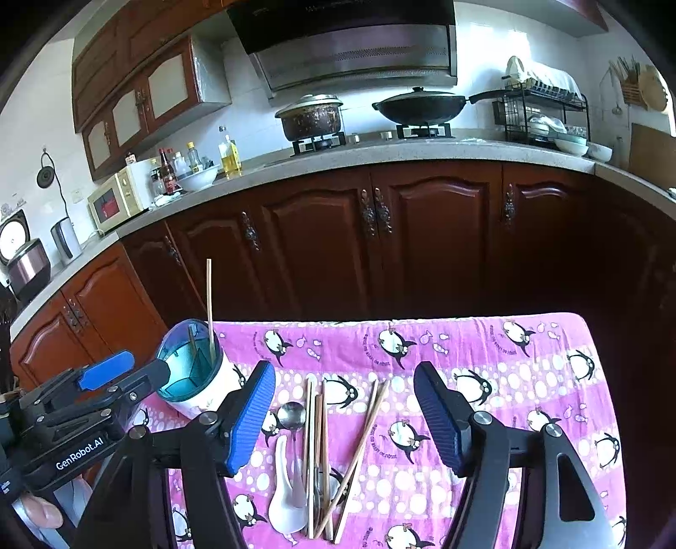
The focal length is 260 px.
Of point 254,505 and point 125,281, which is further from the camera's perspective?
point 125,281

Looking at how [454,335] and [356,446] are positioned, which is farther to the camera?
[454,335]

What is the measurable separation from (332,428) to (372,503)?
0.119 meters

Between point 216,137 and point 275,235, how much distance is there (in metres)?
0.869

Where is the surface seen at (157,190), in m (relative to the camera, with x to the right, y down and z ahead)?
(-0.957, -0.577, 1.027)

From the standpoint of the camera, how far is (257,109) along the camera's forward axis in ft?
3.304

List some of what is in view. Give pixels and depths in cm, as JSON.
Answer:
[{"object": "pink penguin cloth", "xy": [486, 363], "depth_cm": 32.2}, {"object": "metal spoon", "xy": [292, 416], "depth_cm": 34.1}, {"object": "blue-rimmed utensil holder", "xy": [190, 368], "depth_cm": 34.0}, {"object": "white spoon", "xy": [285, 494], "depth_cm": 24.7}]

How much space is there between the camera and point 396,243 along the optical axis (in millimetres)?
784

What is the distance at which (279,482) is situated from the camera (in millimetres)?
263

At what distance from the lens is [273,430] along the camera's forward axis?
32.8cm

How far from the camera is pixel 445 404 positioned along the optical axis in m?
0.083

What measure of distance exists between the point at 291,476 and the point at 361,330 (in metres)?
0.235

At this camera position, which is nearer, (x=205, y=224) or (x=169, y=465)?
(x=169, y=465)

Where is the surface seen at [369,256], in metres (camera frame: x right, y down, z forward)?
(0.091, -0.139, 0.828)

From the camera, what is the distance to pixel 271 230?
2.686 feet

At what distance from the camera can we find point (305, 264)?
881 millimetres

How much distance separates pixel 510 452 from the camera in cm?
6.1

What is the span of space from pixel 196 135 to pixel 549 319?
1.705m
